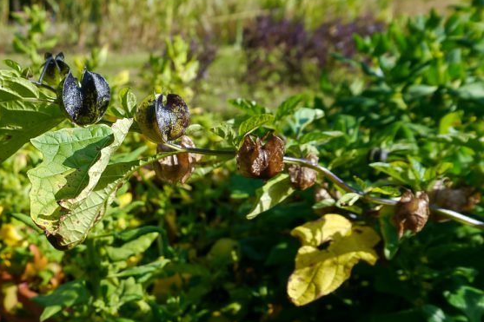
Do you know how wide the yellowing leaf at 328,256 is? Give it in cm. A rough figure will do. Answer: About 4 cm
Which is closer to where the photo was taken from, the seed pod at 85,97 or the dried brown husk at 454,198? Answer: The seed pod
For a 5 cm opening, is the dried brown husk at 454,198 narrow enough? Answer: Yes
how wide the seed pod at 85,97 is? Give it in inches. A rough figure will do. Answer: About 1 in
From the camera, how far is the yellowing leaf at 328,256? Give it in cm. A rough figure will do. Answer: About 53 cm
